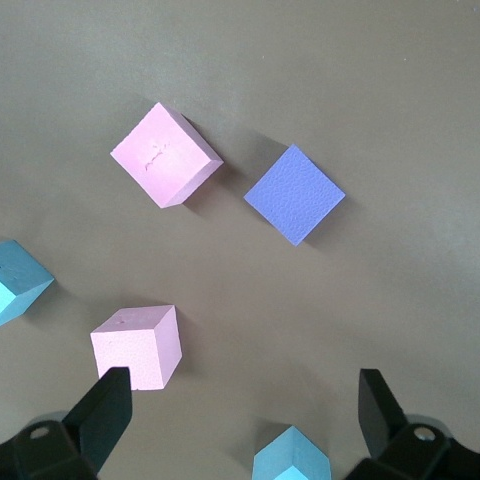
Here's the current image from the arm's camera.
Of the purple block located at (138, 339) and the light blue foam cube located at (291, 457), the manipulator's fingertips sit nearer to the purple block.
